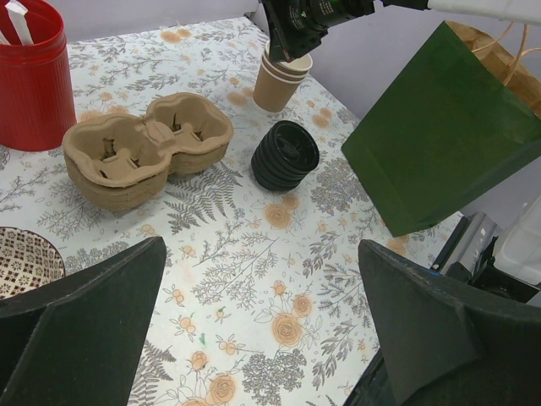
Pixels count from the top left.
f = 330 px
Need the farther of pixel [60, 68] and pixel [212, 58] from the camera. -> Pixel [212, 58]
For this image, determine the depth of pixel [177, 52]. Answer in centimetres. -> 65.9 cm
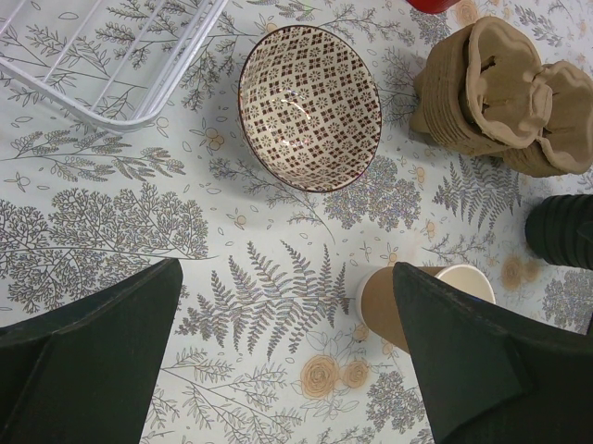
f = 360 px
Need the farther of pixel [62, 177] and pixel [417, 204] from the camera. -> Pixel [417, 204]
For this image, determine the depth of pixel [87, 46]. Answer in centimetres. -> 24.5 cm
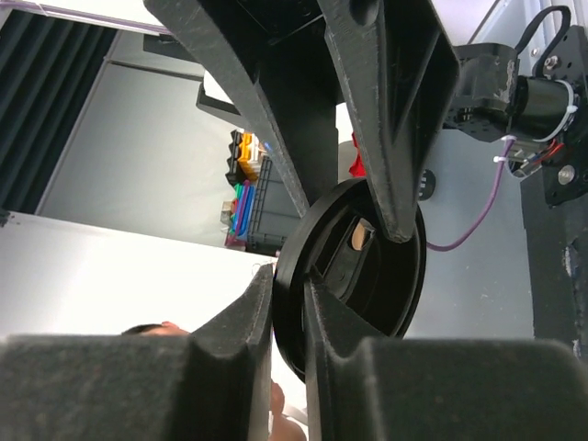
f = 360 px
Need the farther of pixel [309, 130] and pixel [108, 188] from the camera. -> Pixel [108, 188]
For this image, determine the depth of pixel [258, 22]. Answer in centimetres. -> 14.3 cm
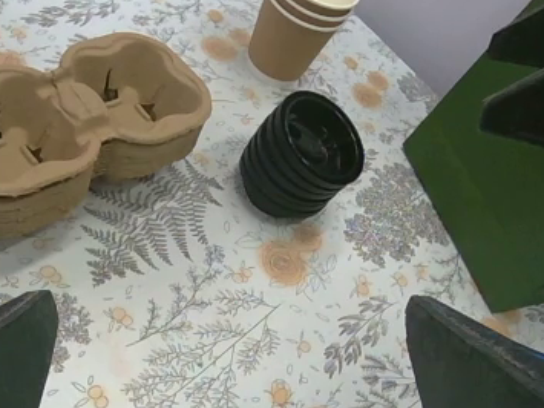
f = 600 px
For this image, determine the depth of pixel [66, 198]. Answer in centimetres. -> 40.0 cm
